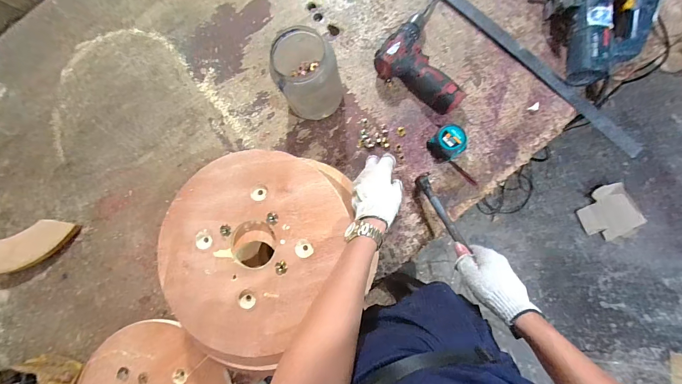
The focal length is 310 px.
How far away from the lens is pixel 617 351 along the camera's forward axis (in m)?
1.115

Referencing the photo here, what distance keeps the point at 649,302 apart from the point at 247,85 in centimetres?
156.7

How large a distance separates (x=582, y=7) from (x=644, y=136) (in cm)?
101.7

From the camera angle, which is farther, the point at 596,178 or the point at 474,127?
the point at 596,178

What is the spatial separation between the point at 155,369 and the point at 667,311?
1649 mm

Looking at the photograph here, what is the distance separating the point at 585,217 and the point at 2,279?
1823 mm

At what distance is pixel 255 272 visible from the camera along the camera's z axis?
1.605 ft

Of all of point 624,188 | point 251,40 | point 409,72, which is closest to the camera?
point 409,72

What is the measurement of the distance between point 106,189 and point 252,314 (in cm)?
46.8

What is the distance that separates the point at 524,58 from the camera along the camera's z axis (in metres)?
0.627

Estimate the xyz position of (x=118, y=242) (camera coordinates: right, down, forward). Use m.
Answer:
(-0.478, 0.108, 0.655)

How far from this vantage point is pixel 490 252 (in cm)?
49.0

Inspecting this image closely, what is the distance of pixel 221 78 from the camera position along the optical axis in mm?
689

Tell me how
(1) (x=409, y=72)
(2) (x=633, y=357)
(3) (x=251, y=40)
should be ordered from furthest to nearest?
(2) (x=633, y=357) > (3) (x=251, y=40) > (1) (x=409, y=72)

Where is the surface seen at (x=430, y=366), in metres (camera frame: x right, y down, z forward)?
(0.097, 0.189, 0.331)

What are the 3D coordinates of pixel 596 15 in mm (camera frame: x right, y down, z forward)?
(467, -323, 558)

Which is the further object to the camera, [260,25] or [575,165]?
[575,165]

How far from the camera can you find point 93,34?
72.4cm

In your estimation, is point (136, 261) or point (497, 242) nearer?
point (136, 261)

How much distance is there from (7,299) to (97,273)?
242mm

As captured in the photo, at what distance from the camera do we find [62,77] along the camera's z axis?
2.312 ft

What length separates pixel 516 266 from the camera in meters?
1.233

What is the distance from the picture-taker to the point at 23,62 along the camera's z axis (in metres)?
0.720
